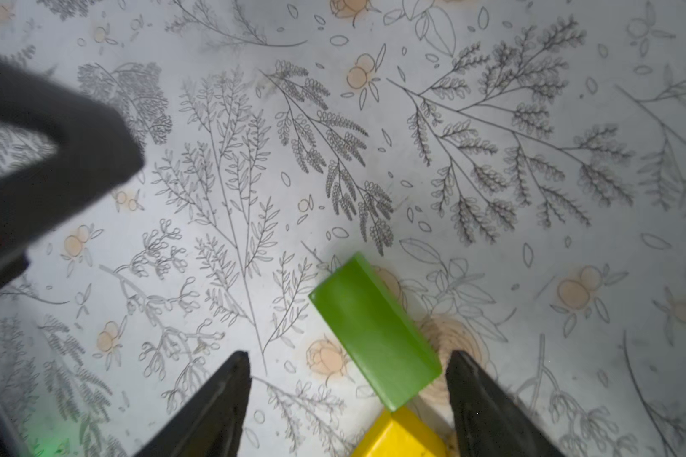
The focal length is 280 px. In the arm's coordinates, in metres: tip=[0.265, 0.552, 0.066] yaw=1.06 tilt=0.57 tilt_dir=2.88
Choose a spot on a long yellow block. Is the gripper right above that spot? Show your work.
Long yellow block: pixel (399, 435)
Going straight down, the gripper lands at: (361, 335)
Gap right in the picture ≈ 0.016 m
Gap up in the picture ≈ -0.040 m
Picture right, in the arm's axes = (cos(yaw), sin(yaw)) = (cos(1.06), sin(1.06)) = (0.489, 0.872)
Picture up, in the arm's axes = (-sin(yaw), cos(yaw)) = (-0.872, 0.489)
Move = gap right · picture right + gap up · picture up = 0.016 · (0.489, 0.872) + (-0.040) · (-0.872, 0.489) = (0.043, -0.006) m
Target = tip + move = (0.265, 0.552) + (0.043, -0.006) = (0.308, 0.546) m
Length of the move = √(0.043² + (-0.006)²) = 0.043 m
Lined up (within 0.02 m)? 0.043 ≥ 0.02, so no
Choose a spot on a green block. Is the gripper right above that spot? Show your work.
Green block: pixel (396, 358)
Going straight down, the gripper lands at: (361, 335)
Gap right in the picture ≈ 0.015 m
Gap up in the picture ≈ -0.008 m
Picture right, in the arm's axes = (cos(yaw), sin(yaw)) = (cos(1.06), sin(1.06)) = (0.489, 0.872)
Picture up, in the arm's axes = (-sin(yaw), cos(yaw)) = (-0.872, 0.489)
Move = gap right · picture right + gap up · picture up = 0.015 · (0.489, 0.872) + (-0.008) · (-0.872, 0.489) = (0.014, 0.009) m
Target = tip + move = (0.265, 0.552) + (0.014, 0.009) = (0.279, 0.561) m
Length of the move = √(0.014² + 0.009²) = 0.017 m
Lined up (within 0.02 m)? 0.017 < 0.02, so yes
